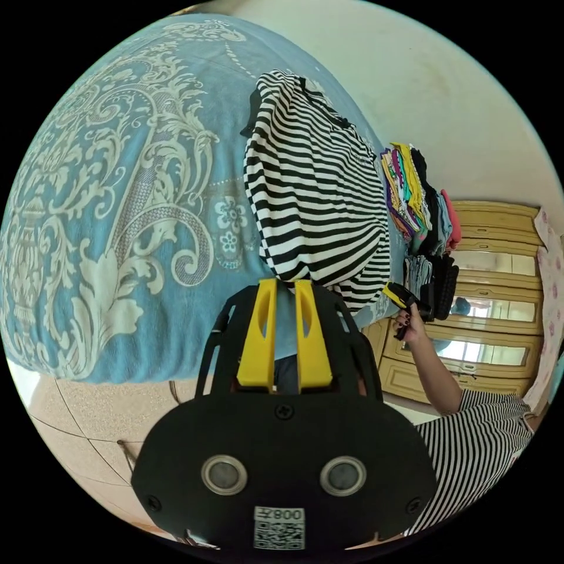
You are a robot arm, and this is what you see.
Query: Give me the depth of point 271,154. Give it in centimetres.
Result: 19.8 cm
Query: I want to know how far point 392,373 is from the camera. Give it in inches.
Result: 54.3 in
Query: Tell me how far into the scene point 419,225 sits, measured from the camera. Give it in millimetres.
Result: 741 mm
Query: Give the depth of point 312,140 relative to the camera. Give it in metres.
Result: 0.256 m
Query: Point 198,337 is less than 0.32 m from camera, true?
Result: Yes
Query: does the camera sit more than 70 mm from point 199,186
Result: Yes
